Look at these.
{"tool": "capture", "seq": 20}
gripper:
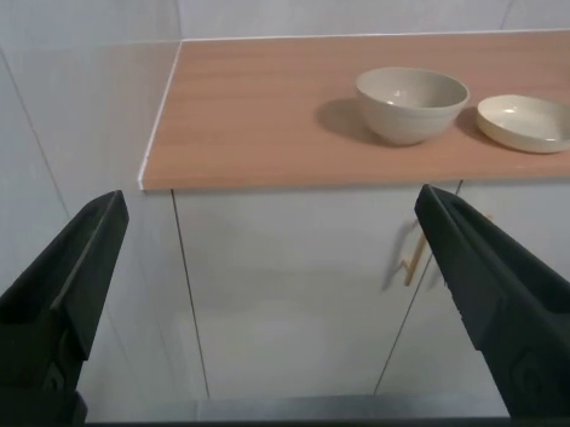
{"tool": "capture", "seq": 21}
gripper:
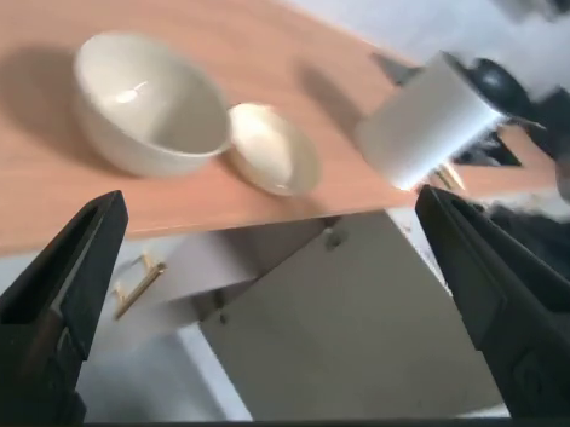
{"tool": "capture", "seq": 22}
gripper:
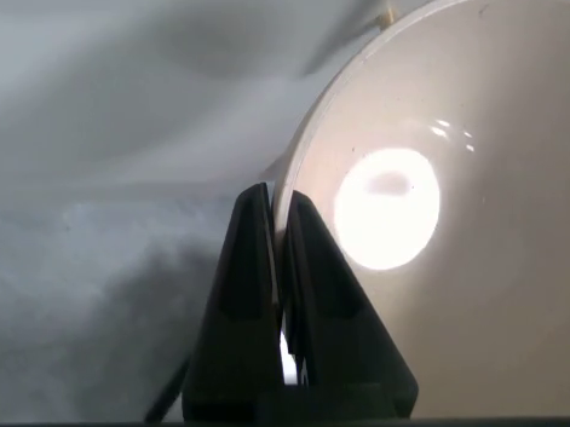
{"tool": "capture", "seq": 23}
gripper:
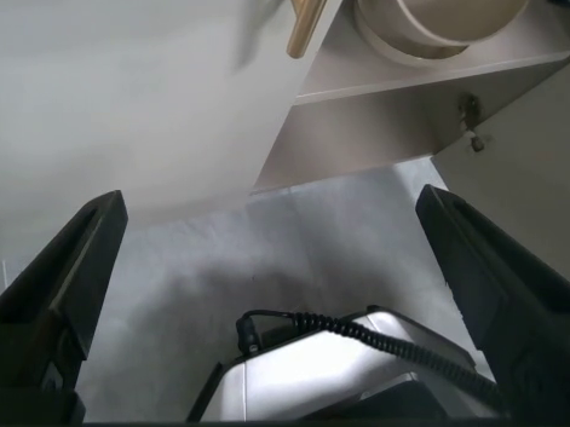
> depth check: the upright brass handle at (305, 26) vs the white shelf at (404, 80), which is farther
The white shelf is deeper.
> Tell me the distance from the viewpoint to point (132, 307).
Close to 27 inches.
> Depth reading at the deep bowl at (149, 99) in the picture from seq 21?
It's roughly 15 inches from the lens.
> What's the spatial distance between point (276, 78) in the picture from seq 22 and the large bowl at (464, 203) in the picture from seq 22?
Just about 6 inches.
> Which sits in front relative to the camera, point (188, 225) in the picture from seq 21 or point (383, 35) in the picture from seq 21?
Point (188, 225) in the picture from seq 21 sits closer.
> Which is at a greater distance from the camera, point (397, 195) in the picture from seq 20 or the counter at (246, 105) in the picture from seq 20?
Farther: the counter at (246, 105) in the picture from seq 20
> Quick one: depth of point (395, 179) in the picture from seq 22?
7 inches, roughly.
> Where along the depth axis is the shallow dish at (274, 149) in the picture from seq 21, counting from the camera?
Depth: 21 inches.
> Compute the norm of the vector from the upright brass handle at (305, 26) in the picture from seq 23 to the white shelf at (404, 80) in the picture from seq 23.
The distance is about 10 inches.
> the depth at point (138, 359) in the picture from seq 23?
I'd estimate 26 inches.
